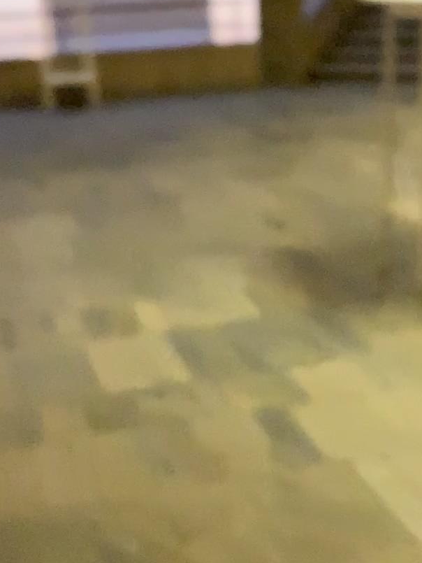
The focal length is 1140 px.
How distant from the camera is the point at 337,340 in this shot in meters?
4.10

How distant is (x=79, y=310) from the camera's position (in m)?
4.66

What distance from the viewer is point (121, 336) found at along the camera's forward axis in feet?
14.2

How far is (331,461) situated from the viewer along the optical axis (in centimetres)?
313

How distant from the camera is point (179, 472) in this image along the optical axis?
314cm

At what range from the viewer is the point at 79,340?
169 inches

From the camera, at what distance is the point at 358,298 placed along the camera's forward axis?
4555 mm

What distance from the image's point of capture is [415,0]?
439 centimetres
